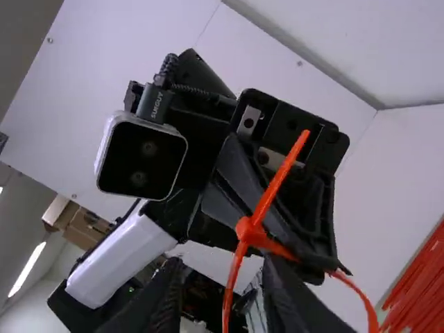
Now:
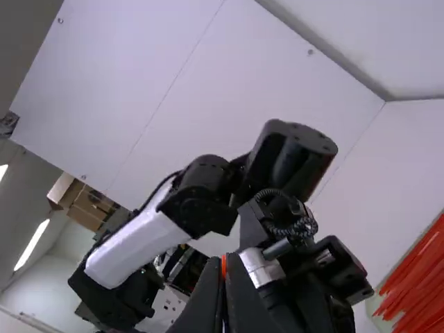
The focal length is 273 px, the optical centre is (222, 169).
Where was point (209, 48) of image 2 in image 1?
hidden
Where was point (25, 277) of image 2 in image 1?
[20, 304]
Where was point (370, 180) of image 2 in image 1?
[367, 189]
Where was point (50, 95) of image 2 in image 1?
[40, 114]
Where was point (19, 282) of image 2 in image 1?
[14, 309]
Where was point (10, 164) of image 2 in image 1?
[6, 186]
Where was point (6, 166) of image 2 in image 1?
[2, 188]
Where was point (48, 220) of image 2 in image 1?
[44, 243]
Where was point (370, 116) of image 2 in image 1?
[363, 125]
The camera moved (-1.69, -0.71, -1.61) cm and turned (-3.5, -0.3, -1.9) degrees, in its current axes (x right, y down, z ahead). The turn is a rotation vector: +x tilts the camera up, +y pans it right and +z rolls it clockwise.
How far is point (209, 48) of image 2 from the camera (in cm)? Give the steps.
Match in image 1: hidden, so can't triangulate
Depth ≈ 81.9 cm
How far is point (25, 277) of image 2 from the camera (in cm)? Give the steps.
Match in image 1: (20, 304)
Lens distortion: small
With the camera's turn undone = (20, 304) rotated by (3.5, 0.3, 1.9) degrees = (24, 277)
Parallax in x = 24 - 25 = -1 px, too small to triangulate
Depth ≈ 416.3 cm
